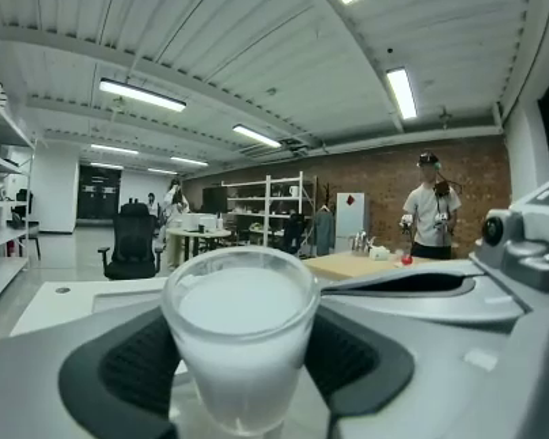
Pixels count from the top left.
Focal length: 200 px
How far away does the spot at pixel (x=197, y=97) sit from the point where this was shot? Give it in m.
1.997

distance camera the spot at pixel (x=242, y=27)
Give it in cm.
109.9

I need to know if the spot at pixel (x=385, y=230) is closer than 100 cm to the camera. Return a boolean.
False

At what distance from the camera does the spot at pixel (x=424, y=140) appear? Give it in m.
2.344

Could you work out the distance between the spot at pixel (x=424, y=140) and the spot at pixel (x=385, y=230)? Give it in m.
1.325

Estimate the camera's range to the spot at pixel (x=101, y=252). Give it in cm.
109.8

